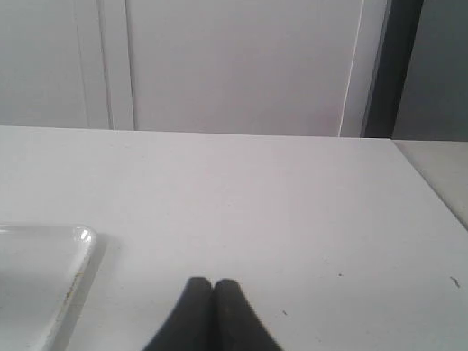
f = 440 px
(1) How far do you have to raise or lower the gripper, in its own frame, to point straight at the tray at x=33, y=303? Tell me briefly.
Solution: You'd move 14.7 centimeters down.
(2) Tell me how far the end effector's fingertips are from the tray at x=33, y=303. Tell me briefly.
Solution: Distance from the fingertips to the tray at x=33, y=303: 30.3 centimeters.
